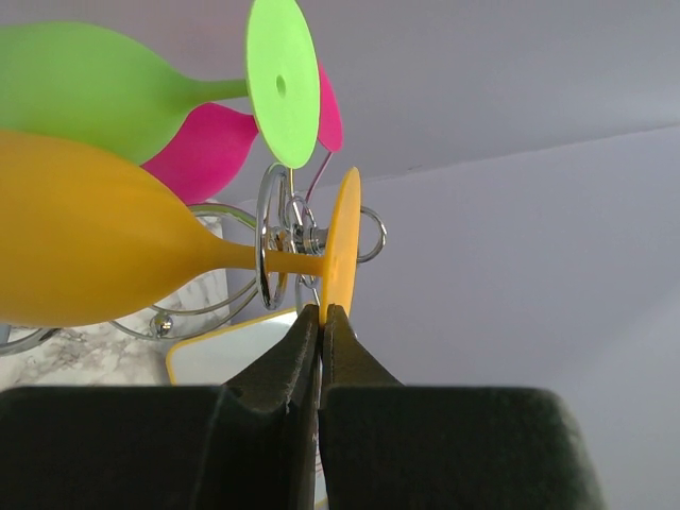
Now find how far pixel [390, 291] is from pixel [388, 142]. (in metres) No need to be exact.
Roughly 0.30 meters
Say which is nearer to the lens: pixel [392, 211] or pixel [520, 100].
Pixel [520, 100]
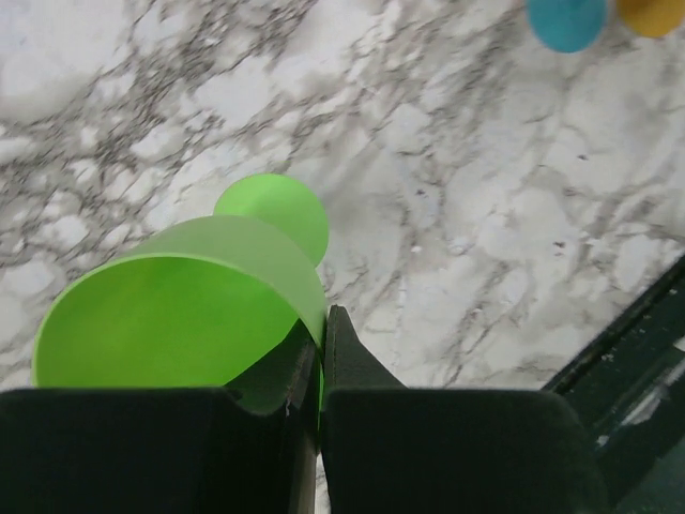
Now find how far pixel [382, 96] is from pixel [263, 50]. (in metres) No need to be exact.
Roughly 0.10 meters
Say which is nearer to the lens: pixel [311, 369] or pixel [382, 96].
Pixel [311, 369]
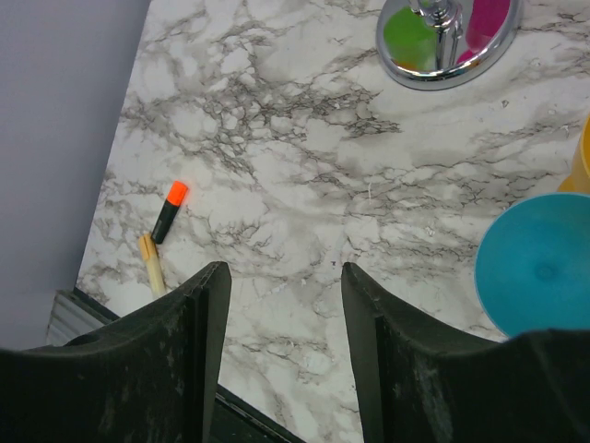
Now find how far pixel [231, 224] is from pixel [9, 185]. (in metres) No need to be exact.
Roughly 0.42 meters
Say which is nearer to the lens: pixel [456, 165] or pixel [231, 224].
Pixel [456, 165]
